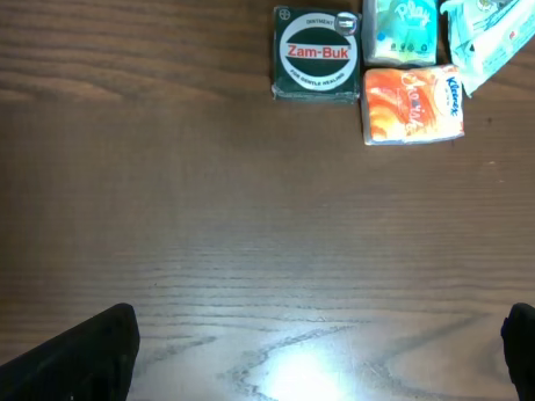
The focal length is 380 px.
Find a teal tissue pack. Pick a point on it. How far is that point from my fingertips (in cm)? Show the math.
Where the fingertips would meet: at (315, 326), depth ≈ 9.5 cm
Teal tissue pack: at (399, 8), depth ≈ 26.8 cm
Forward = object depth − fingertip depth = 26.8 − 9.5 = 17.3 cm
Right of the fingertips ≈ 5.9 cm
Down from the fingertips ≈ -16.6 cm
Straight-line distance = √(forward² + right² + down²) = √(17.3² + 5.9² + (-16.6)²) = 24.7 cm
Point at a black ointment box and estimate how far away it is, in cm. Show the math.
Position in the image: (317, 55)
Edges: (315, 100), (318, 10)
Size in the image = √((318 − 315)² + (100 − 10)²) = 90 px
Physical size ≈ 6.5 cm
Distance = focal length × physical size / size in the image = 380 × 6.5 / 90 = 27.4 cm
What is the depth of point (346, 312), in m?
0.30
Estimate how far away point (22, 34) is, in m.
0.27
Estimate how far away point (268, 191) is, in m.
0.29
